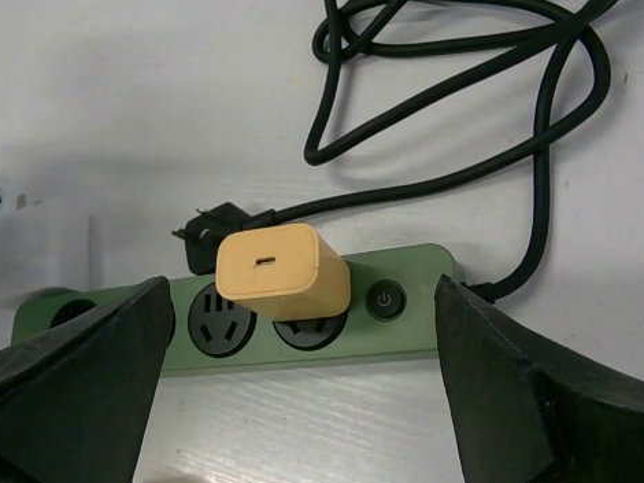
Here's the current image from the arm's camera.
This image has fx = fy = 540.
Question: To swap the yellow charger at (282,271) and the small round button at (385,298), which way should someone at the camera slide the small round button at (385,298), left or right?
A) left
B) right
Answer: A)

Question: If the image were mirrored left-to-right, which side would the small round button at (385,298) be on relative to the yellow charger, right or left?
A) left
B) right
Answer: A)

